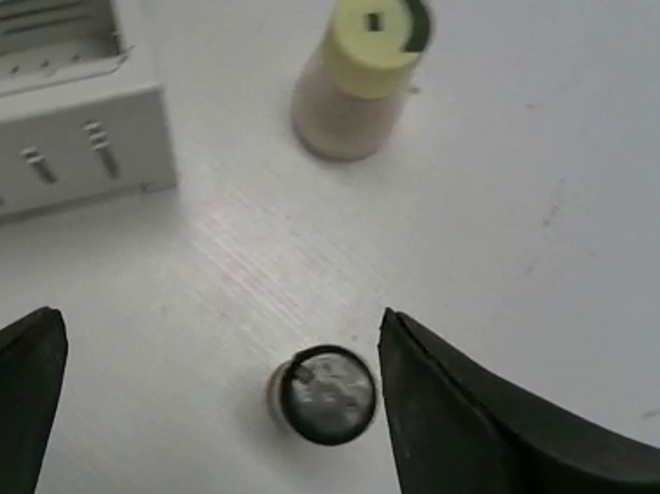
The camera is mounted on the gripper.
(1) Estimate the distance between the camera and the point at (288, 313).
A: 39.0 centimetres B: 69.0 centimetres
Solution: A
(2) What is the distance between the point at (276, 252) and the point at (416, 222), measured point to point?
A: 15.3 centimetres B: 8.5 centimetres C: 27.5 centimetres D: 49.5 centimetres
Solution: B
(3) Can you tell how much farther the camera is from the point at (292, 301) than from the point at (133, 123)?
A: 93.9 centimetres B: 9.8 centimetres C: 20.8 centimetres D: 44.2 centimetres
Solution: B
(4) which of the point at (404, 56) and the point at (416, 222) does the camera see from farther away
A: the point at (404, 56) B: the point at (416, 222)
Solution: B
